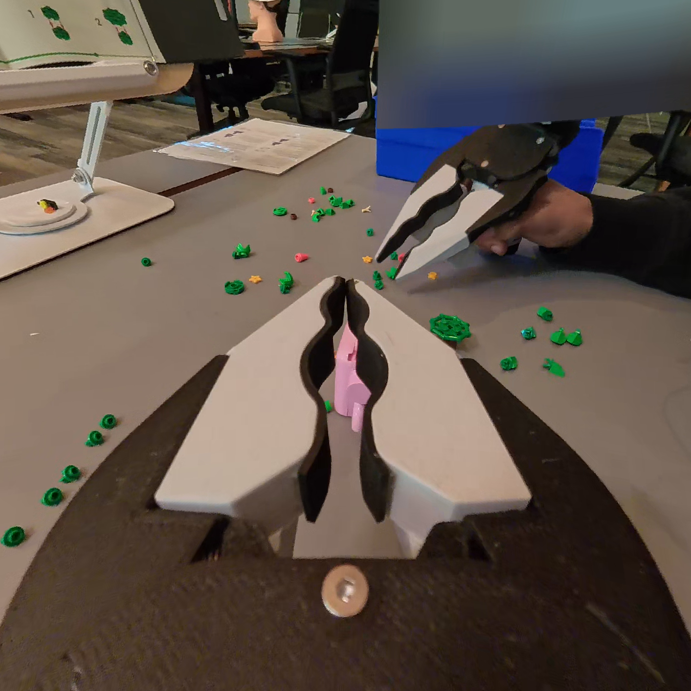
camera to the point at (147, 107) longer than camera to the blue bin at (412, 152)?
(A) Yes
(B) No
(A) Yes
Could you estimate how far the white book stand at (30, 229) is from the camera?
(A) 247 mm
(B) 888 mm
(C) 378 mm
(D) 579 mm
(C) 378 mm
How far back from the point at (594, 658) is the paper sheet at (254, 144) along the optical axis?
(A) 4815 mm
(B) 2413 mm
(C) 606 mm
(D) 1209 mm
(C) 606 mm
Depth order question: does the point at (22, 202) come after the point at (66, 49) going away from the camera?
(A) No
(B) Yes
(B) Yes
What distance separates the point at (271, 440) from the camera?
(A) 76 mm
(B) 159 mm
(A) 76 mm
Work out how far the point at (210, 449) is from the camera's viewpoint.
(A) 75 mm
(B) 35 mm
(A) 75 mm
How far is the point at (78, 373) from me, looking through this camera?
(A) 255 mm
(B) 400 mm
(A) 255 mm
